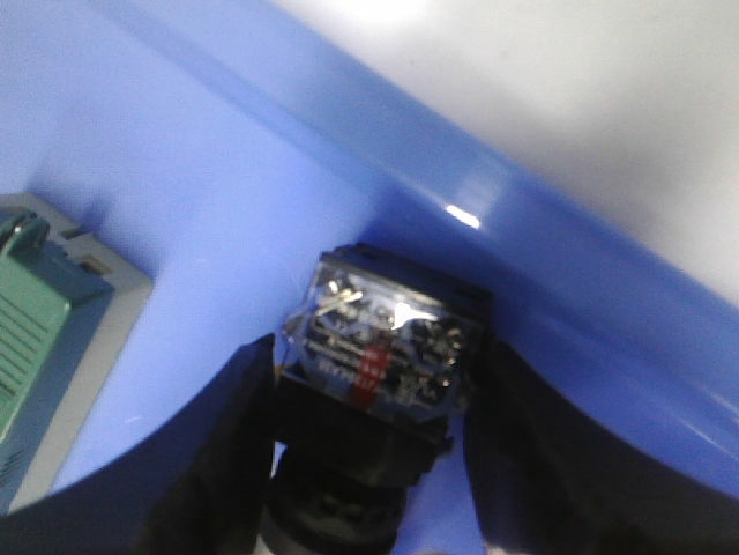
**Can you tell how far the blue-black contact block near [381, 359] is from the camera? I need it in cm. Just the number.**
10.4

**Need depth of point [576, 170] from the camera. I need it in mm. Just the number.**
121

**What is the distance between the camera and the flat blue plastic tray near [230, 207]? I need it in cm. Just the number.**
13.8

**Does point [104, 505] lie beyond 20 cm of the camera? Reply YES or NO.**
NO

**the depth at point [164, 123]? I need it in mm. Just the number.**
139

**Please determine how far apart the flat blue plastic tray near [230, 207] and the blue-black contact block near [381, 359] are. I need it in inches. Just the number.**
2.3

